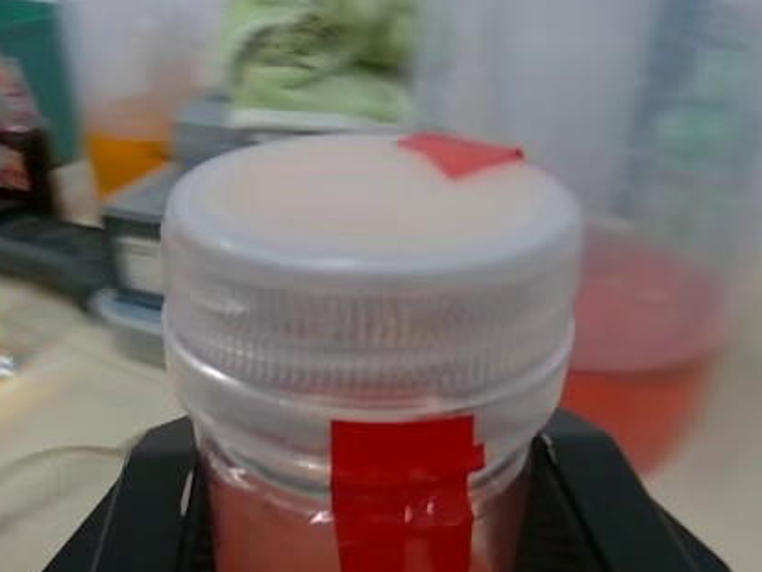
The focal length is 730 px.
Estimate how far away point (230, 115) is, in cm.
44.0
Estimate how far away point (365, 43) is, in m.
0.425
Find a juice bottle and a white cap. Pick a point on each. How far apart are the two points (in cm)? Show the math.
Juice bottle: pixel (367, 369), depth ≈ 5.8 cm
White cap: pixel (356, 284), depth ≈ 5.5 cm
Gap across the image ≈ 0.7 cm
Depth gap = 5.8 - 5.5 = 0.3 cm
Straight-line distance = √(gap across the image² + depth gap²) = √(0.7² + 0.3²) = 0.8 cm
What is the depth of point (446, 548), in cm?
6.8
